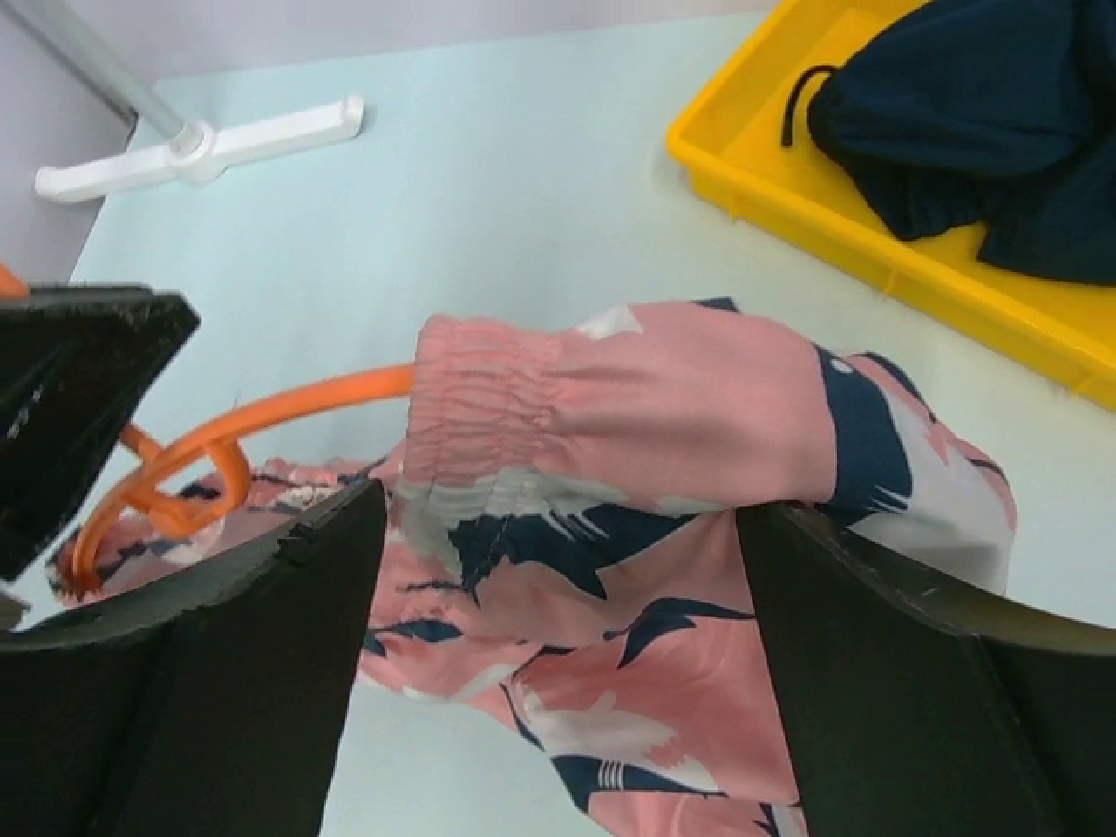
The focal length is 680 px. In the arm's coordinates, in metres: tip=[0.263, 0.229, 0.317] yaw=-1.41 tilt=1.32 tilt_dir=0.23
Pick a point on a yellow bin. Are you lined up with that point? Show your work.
Yellow bin: at (1055, 326)
Spot straight below the gripper: (560, 500)
Error right in the picture ≈ 0.216 m
Error up in the picture ≈ 0.154 m
Picture right, in the arm's axes = (cos(yaw), sin(yaw)) = (cos(-1.41), sin(-1.41)) = (0.160, -0.987)
Picture up, in the arm's axes = (-sin(yaw), cos(yaw)) = (0.987, 0.160)
Move = error right × picture right + error up × picture up = 0.216 × (0.160, -0.987) + 0.154 × (0.987, 0.160) = (0.187, -0.189) m
New position = tip + move = (0.263, 0.229) + (0.187, -0.189) = (0.450, 0.040) m
Length of the move = √(0.187² + (-0.189)²) = 0.266 m
Lined up (within 0.02 m)? 0.266 ≥ 0.02, so no
